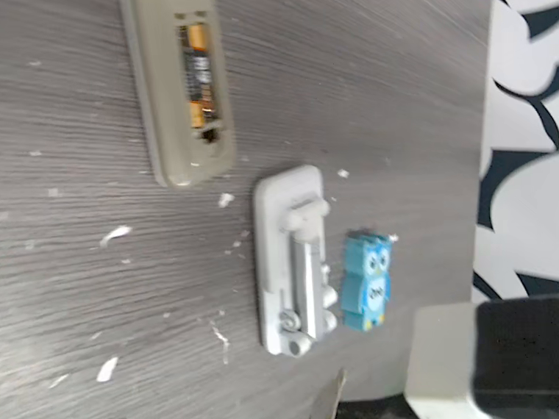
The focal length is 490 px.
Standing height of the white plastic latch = 3 centimetres
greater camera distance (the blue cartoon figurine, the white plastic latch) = the blue cartoon figurine
